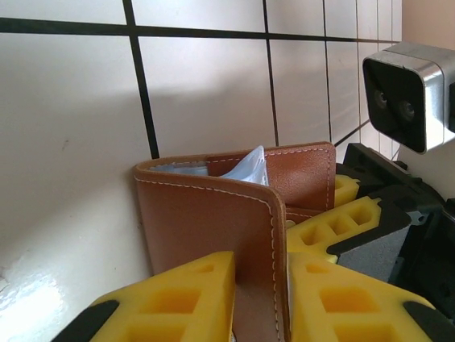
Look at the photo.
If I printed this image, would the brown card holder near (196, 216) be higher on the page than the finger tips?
Yes.
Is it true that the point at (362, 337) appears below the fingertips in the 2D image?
Yes.
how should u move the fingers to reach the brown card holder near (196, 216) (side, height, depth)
2.0 cm left, 1.1 cm up, 0.9 cm forward.
